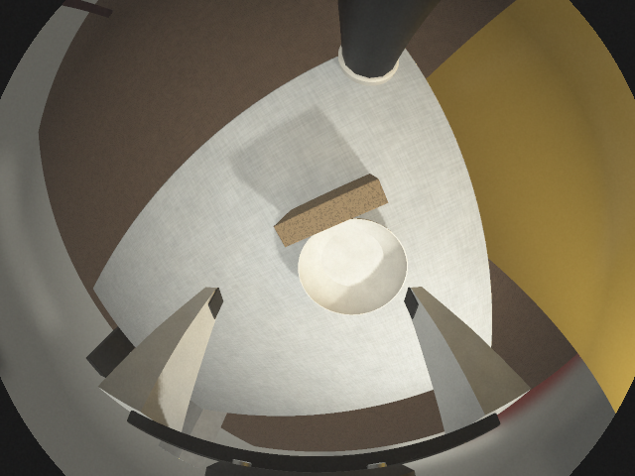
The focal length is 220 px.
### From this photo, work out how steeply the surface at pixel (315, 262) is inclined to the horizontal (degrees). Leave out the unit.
42

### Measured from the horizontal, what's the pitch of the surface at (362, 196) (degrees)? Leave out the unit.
0

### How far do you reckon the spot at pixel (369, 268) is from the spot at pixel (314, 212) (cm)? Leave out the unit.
17

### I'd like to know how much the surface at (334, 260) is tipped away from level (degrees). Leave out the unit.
0

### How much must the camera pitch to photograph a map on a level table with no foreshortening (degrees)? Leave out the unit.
22

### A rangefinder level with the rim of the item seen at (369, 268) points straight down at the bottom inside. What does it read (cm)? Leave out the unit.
4

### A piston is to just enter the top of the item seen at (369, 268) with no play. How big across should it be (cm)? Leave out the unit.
17

